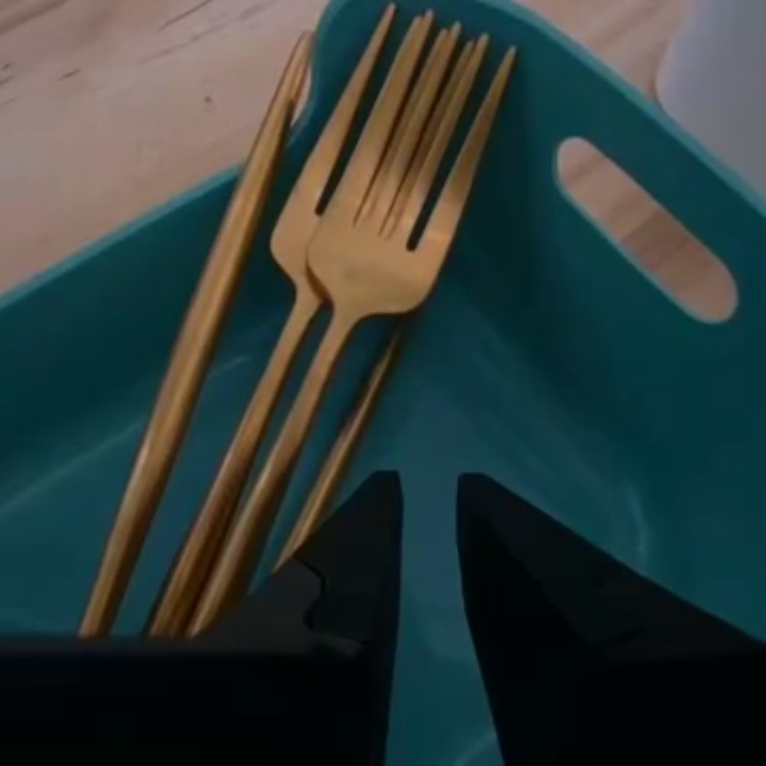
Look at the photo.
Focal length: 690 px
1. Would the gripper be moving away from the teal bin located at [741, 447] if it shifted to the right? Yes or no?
no
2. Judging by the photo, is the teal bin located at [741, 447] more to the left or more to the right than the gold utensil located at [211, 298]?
right
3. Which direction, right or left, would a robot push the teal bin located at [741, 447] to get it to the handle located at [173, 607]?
left
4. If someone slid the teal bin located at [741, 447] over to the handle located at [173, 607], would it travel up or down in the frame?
down
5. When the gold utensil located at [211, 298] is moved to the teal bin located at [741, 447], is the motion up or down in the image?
down
